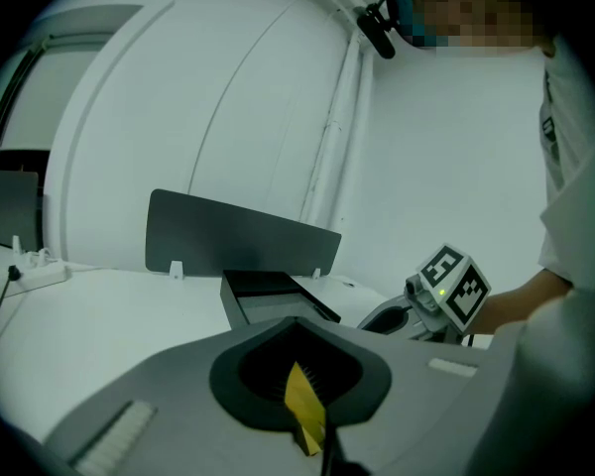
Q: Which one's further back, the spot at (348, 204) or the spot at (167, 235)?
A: The spot at (348, 204).
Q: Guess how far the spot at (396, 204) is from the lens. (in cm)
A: 82.6 cm.
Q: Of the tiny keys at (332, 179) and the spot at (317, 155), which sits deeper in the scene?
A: I can't see the tiny keys here.
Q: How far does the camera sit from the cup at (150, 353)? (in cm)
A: I can't see the cup here.
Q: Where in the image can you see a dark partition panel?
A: (240, 238)
